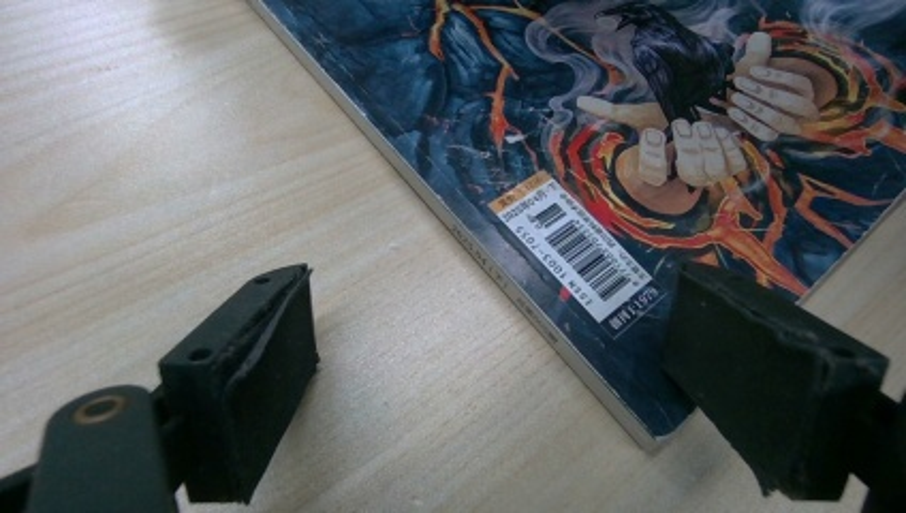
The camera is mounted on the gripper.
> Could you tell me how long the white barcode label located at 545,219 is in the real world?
Approximately 1.7 inches
